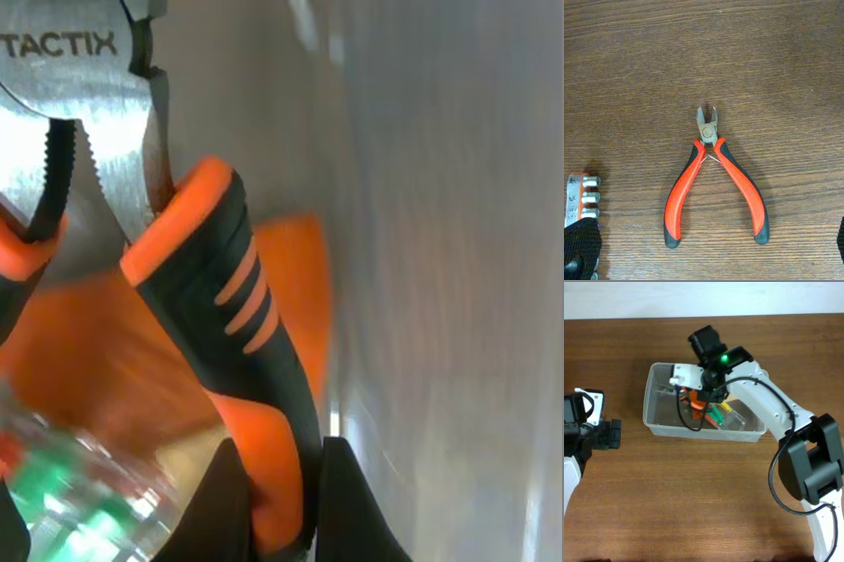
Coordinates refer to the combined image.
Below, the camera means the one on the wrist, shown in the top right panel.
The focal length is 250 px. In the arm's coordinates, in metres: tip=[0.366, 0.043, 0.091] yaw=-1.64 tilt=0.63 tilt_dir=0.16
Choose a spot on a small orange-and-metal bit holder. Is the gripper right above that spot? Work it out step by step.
Small orange-and-metal bit holder: pixel (583, 197)
Where the gripper would land: (740, 205)
Gap right in the image ≈ -0.121 m
Gap up in the image ≈ 0.004 m
Image right, in the arm's axes = (cos(yaw), sin(yaw)) = (cos(-1.64), sin(-1.64)) = (-0.069, -0.998)
Image up, in the arm's axes = (-sin(yaw), cos(yaw)) = (0.998, -0.069)
Move = gap right × image right + gap up × image up = -0.121 × (-0.069, -0.998) + 0.004 × (0.998, -0.069) = (0.012, 0.120) m
Goal = tip + move = (0.366, 0.043) + (0.012, 0.120) = (0.378, 0.163) m
Length of the move = √(0.012² + 0.120²) = 0.121 m
Lined up (within 0.02 m)? 0.121 ≥ 0.02, so no
